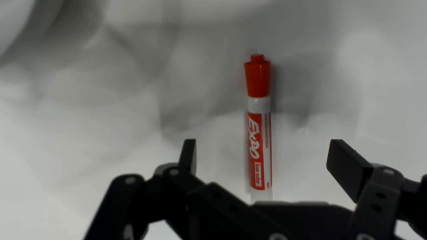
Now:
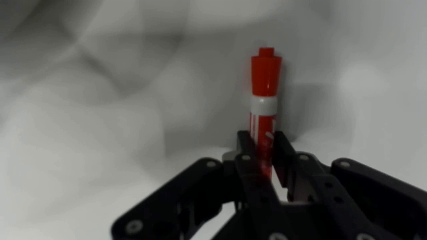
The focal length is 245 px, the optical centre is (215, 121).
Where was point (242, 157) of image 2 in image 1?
on the gripper
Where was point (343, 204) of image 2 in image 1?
on the gripper
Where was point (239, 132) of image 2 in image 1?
moved
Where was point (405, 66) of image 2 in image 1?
[375, 74]
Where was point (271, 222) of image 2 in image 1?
on the gripper
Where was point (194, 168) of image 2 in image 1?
on the gripper
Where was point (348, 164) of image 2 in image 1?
on the gripper
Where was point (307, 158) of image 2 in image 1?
on the gripper
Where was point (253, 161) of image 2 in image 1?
on the gripper
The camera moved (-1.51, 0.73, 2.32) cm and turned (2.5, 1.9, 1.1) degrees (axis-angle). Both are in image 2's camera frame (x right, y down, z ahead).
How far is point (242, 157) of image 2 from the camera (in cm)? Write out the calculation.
Match in image 1: it moves with the camera, so can't triangulate
Estimated depth ≈ 12.8 cm
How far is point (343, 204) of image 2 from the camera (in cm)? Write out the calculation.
Match in image 1: it moves with the camera, so can't triangulate
Estimated depth ≈ 8.7 cm
